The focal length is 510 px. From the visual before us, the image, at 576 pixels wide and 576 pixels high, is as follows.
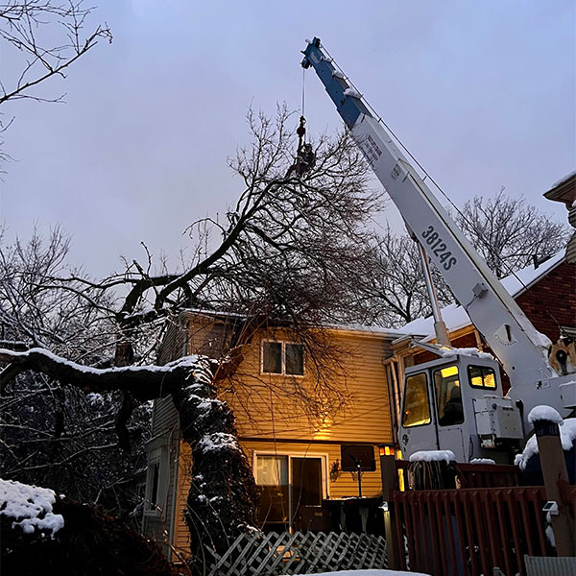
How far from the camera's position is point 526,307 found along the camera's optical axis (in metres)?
11.2

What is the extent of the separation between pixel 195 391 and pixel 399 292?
1911 cm

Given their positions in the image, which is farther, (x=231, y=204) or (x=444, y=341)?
(x=231, y=204)

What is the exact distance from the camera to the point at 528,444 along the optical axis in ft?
17.4

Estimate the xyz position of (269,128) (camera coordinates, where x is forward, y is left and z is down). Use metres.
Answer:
(14.07, 0.51, -4.38)

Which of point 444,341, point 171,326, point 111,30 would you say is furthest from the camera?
point 171,326

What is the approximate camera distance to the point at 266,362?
508 inches

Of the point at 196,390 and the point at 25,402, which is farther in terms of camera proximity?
the point at 25,402

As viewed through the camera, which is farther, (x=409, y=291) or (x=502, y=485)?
(x=409, y=291)

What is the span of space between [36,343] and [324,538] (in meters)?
7.16

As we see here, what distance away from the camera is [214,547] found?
6.27 meters

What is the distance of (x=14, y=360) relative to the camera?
30.7ft

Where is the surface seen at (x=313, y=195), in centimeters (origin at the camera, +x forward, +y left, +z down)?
(1367, -68, -247)

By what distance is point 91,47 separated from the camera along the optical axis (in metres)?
4.18

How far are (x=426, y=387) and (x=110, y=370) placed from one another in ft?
18.9

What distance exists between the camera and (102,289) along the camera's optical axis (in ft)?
43.4

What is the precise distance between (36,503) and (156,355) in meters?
9.83

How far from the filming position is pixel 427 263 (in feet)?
27.0

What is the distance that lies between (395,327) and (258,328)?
45.5 ft

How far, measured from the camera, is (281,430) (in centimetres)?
1226

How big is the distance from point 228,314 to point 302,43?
631 cm

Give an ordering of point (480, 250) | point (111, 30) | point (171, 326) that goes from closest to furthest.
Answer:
1. point (111, 30)
2. point (171, 326)
3. point (480, 250)

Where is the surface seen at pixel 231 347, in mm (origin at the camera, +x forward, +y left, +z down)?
(11641, 1275, 1340)
